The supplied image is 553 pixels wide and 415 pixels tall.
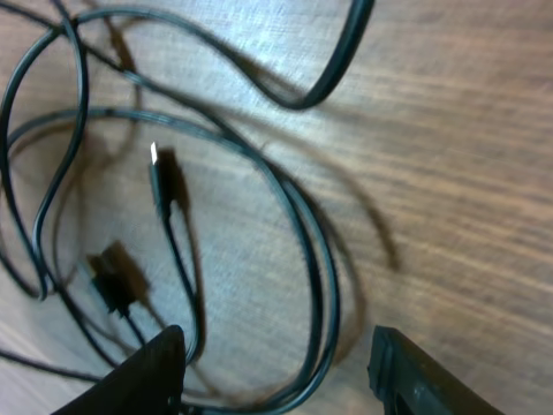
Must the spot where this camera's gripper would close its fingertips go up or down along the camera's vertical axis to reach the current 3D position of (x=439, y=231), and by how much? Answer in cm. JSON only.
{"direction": "up", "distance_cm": 2.8}

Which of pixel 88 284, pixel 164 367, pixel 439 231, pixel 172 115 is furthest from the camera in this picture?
pixel 88 284

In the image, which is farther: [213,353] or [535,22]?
[213,353]

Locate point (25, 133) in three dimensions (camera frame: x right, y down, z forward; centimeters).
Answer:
(-12.6, -3.7, 18.9)

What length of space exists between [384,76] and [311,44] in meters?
0.024

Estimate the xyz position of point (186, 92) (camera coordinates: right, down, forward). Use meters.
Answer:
(-0.033, -0.042, 0.136)

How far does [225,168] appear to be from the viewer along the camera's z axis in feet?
0.437

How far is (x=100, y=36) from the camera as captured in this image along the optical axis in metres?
0.152

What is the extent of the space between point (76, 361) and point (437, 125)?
8.22 inches

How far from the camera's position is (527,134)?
0.290 ft

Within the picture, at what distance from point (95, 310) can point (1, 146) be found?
98 millimetres

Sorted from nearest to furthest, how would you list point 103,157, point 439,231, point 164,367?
1. point 164,367
2. point 439,231
3. point 103,157

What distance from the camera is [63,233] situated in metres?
0.187

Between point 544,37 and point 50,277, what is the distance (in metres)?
0.226

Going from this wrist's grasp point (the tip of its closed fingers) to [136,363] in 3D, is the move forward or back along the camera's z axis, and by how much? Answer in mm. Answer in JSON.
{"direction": "back", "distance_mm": 24}

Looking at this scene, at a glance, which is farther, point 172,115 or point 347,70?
point 172,115

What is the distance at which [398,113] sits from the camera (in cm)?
10.2

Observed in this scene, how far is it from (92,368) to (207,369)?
0.263 ft

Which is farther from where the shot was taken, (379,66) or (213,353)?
(213,353)

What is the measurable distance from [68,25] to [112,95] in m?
0.034

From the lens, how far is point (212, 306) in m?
0.147

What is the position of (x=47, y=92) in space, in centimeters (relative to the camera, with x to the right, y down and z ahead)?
(-10.6, -5.3, 17.5)

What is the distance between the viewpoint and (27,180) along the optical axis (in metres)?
0.195

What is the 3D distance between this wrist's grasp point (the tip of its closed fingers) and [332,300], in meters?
0.031

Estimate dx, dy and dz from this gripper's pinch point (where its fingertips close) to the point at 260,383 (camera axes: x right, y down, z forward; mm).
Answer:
(-8, 32, 46)

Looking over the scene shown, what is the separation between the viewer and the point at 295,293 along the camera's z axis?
127mm

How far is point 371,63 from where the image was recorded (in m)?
0.103
